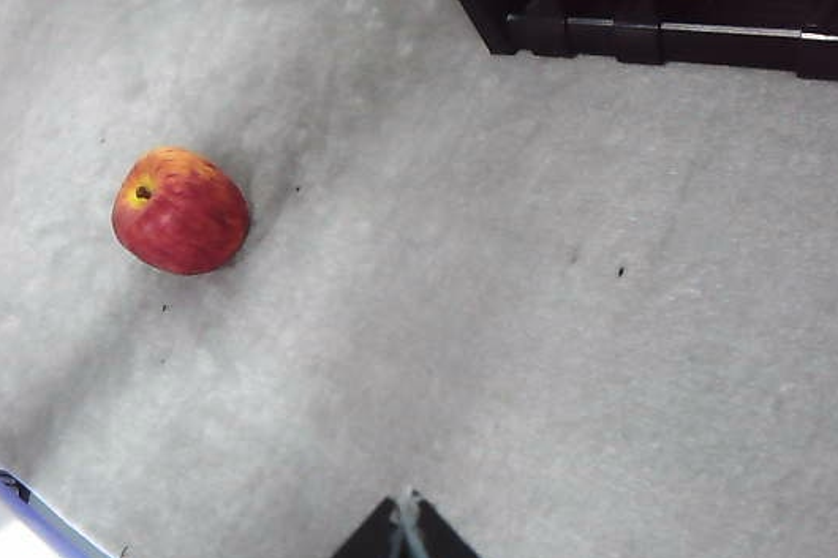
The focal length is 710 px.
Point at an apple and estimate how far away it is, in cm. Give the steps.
Pixel: (181, 212)
Opposite edges: (155, 267), (208, 162)
Size in the image = √((208 - 155)² + (267 - 162)²) = 118 px
Physical size ≈ 7.0 cm
Distance = focal length × physical size / size in the image = 710 × 7.0 / 118 = 42.1 cm
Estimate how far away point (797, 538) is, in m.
0.27
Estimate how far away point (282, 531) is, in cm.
38.5
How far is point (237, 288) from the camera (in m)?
0.45
